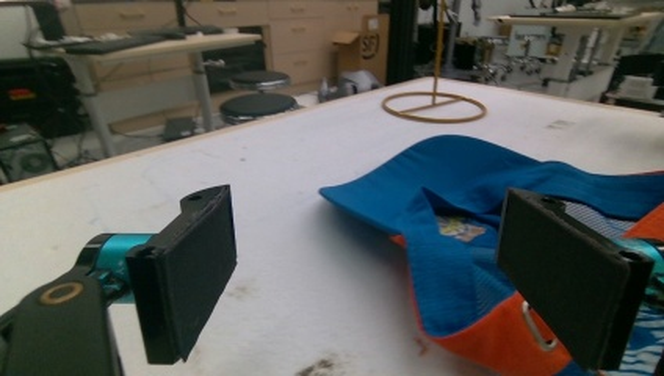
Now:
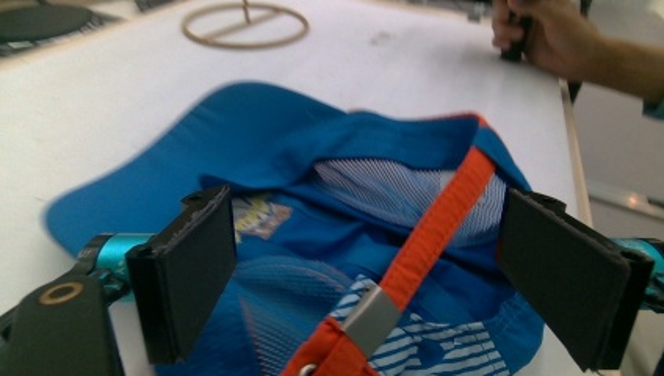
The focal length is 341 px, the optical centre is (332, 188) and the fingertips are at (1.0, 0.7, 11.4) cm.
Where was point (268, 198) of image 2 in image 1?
[462, 220]
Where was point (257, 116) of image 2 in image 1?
[461, 158]
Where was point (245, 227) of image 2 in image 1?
[447, 233]
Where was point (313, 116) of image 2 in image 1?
[509, 163]
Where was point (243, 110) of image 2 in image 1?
[449, 152]
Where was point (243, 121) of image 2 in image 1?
[449, 160]
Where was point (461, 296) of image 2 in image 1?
out of view
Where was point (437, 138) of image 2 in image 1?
[635, 192]
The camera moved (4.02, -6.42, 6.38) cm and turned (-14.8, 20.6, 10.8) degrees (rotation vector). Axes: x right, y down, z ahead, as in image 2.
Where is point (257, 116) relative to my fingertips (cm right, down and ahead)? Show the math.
Match in image 1: (461, 158)
Lens distortion: small
Without the rotation = (461, 158) rotated by (14.8, -20.6, -10.8) degrees = (320, 57)
Parallax in x = 320 - 257 = 63 px
Pixels from centre = 320 - 332 = -12 px
Depth = (focal length * move right - pixels from centre * move ahead) / parallax = (341 * 4.02 - (-12) * 6.38) / 63 = (1370.82 - (-76.56)) / 63 = 1447.38 / 63 = 23.0 cm
Right of the camera = (x - centre x) * depth / focal length = (257 - 332) * 23.0 / 341 = -5.1 cm
Down from the camera = (y - centre y) * depth / focal length = (116 - 188) * 23.0 / 341 = -4.9 cm
Offset = (right, down, depth) - fingertips = (-5.1, -4.9, 23.0) - (1.0, 0.7, 11.4) = (-6.1, -5.6, 11.6) cm
Would closing now pinch that exact spot? no
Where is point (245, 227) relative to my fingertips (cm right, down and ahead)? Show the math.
Match in image 1: (447, 233)
Lens distortion: small
Without the rotation = (447, 233) rotated by (14.8, -20.6, -10.8) degrees = (318, 134)
Parallax in y = 134 - 227 = -93 px
Pixels from centre = 134 - 188 = -54 px
Depth = (focal length * move down - pixels from centre * move ahead) / parallax = (341 * (-6.42) - (-54) * 6.38) / (-93) = (-2189.22 - (-344.52)) / (-93) = -1844.7 / (-93) = 19.8 cm
Right of the camera = (x - centre x) * depth / focal length = (245 - 332) * 19.8 / 341 = -5.1 cm
Down from the camera = (y - centre y) * depth / focal length = (227 - 188) * 19.8 / 341 = 2.3 cm
Offset = (right, down, depth) - fingertips = (-5.1, 2.3, 19.8) - (1.0, 0.7, 11.4) = (-6.1, 1.6, 8.4) cm
Would closing now pinch that exact spot? no
